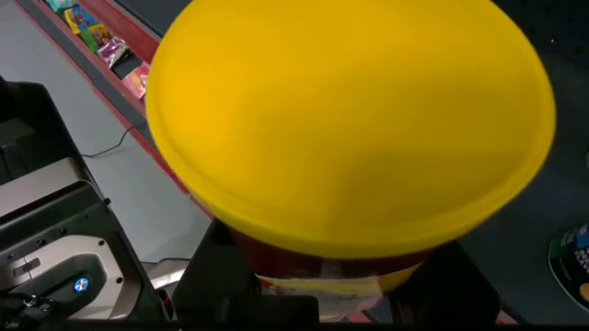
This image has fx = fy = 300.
Which would the camera see as farther away: pixel <108, 274> or pixel <186, 215>?
[A] pixel <108, 274>
[B] pixel <186, 215>

B

I'd like the distance from the camera to pixel <547, 256>.
[A] 3.3 centimetres
[B] 6.1 centimetres
[C] 21.5 centimetres
[D] 11.5 centimetres

C

Distance from camera to pixel <125, 175>: does it exceed 300 centimetres?
[A] Yes
[B] No

B

If you measured straight from pixel <108, 274> to pixel <24, 247> with a ruler, what would you get?
[A] 12.4 centimetres
[B] 8.3 centimetres
[C] 5.5 centimetres
[D] 3.7 centimetres

A

Estimate the camera's range to pixel <24, 247>.
[A] 39.3 centimetres
[B] 134.8 centimetres
[C] 59.2 centimetres
[D] 89.4 centimetres

A

what is distance of pixel <165, 18> to the camera
[A] 56.3 centimetres
[B] 38.0 centimetres

B

Along the viewing direction, how far away is pixel <36, 256>?
[A] 38.2 centimetres
[B] 112.4 centimetres
[C] 65.5 centimetres
[D] 192.8 centimetres

A

